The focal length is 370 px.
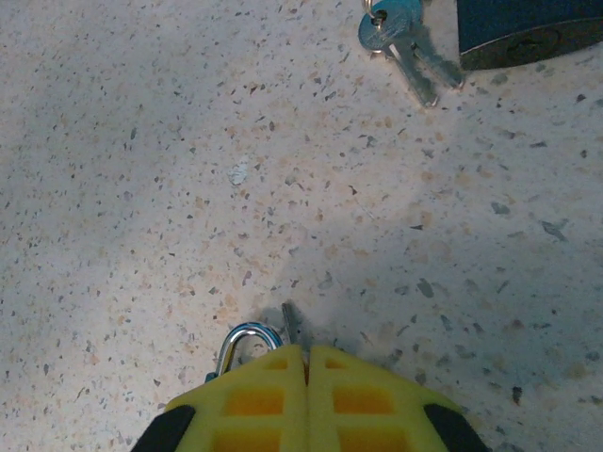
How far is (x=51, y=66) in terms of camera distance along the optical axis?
20.6cm

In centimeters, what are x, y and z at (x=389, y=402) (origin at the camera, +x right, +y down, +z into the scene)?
(1.6, 3.2, 6.8)

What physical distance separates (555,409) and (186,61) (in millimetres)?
168

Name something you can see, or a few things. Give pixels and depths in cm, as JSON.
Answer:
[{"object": "black padlock", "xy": [528, 28], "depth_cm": 8.4}, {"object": "key", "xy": [290, 323], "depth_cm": 10.7}]

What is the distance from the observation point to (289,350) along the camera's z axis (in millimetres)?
87

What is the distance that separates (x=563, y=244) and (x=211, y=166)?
109 mm

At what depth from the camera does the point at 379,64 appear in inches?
4.44

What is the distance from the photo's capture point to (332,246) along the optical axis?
0.350ft

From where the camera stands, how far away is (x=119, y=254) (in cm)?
14.7

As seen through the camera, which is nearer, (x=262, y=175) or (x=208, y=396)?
(x=208, y=396)

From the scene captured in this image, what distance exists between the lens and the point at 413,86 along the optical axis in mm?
105

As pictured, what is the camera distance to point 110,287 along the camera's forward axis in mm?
145

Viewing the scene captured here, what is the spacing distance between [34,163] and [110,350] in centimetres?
11.9

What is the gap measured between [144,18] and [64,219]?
103mm

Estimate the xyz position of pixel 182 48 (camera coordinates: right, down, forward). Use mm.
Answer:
(-52, -78, 157)

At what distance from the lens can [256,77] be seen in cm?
13.4

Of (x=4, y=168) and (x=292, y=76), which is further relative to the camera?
(x=4, y=168)

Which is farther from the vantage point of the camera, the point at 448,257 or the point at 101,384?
the point at 101,384
